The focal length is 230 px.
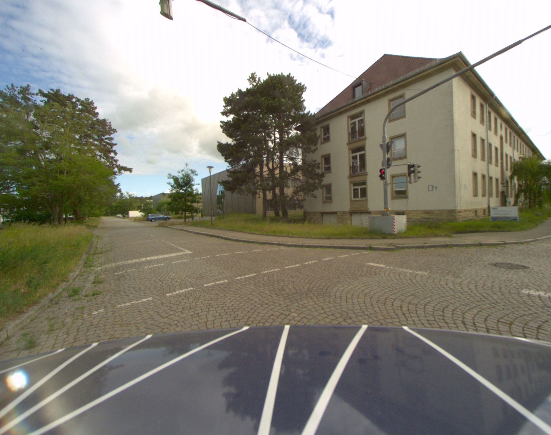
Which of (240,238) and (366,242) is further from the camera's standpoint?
(240,238)

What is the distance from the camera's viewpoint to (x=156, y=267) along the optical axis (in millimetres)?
7397

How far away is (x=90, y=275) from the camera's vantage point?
23.1 ft

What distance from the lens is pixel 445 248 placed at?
8.50m

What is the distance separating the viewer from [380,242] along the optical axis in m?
10.0

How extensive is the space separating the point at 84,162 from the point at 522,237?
36.5 meters

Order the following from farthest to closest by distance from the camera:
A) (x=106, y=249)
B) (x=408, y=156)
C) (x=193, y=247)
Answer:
1. (x=408, y=156)
2. (x=106, y=249)
3. (x=193, y=247)

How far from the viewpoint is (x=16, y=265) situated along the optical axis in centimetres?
511

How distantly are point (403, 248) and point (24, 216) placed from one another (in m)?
36.7

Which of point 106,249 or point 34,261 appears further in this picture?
point 106,249

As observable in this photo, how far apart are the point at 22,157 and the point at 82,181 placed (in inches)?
273

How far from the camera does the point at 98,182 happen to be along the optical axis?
95.7 ft

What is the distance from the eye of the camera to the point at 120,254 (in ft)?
33.0

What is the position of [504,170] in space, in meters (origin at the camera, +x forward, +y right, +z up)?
(26.22, 27.89, 5.75)

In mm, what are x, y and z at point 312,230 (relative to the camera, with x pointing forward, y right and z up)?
(12790, 2138, -695)

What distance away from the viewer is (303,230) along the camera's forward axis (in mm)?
13035

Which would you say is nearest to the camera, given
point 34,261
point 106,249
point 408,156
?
point 34,261

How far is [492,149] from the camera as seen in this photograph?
22.7 meters

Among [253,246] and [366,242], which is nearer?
[366,242]

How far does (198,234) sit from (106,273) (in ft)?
34.8

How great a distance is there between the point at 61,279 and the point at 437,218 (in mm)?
21101

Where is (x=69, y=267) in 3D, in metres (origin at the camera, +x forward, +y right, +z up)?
(6.97, -5.87, -1.43)

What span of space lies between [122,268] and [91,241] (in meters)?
9.59
